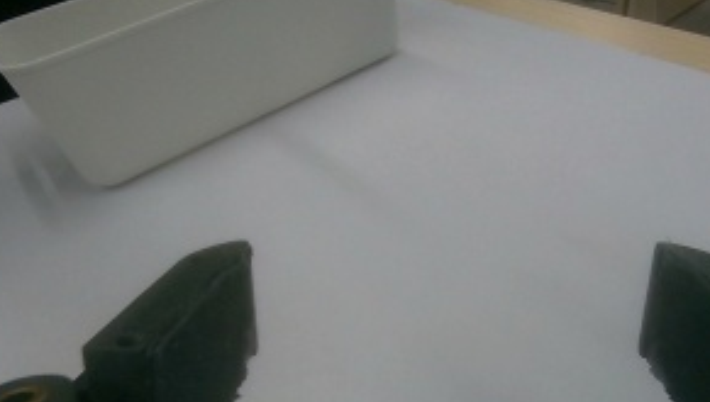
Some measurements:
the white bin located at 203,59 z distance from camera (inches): 14.3
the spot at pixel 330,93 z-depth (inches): 16.6
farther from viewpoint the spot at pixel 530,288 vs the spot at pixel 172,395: spot at pixel 530,288
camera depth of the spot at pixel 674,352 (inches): 3.3
